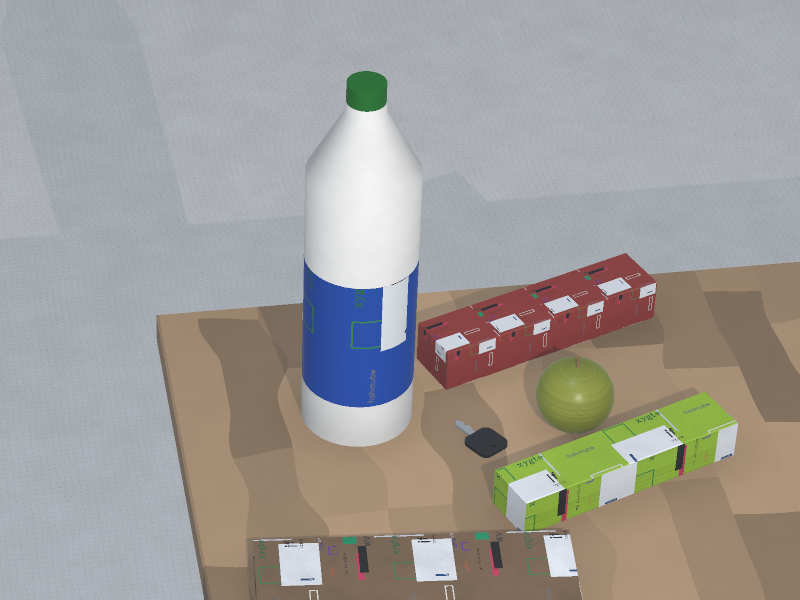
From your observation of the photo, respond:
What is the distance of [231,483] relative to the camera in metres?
2.205

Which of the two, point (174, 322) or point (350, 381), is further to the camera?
point (174, 322)

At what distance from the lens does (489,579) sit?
6.913 feet

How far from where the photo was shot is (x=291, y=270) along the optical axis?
11.721ft

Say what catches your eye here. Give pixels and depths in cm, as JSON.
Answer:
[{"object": "box", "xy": [535, 320], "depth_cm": 231.8}, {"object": "bottle", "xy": [360, 273], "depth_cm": 214.2}]

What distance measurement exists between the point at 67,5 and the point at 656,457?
203.8cm

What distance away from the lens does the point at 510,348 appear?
7.599ft

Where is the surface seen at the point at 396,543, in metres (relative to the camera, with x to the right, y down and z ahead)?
(-0.003, 0.181, 2.135)

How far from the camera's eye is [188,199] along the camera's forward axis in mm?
3686

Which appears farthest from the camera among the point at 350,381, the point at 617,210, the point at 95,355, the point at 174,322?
the point at 617,210

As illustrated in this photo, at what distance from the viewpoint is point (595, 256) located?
11.868 ft

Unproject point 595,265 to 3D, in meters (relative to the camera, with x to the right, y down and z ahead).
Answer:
(0.162, -0.029, 2.380)

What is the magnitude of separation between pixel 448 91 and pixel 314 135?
0.701 feet

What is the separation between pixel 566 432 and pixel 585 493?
90mm

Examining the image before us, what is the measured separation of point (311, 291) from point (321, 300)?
12 mm

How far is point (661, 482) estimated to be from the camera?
2.221m

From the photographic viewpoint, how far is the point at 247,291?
11.599 ft

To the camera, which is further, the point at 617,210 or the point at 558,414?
the point at 617,210
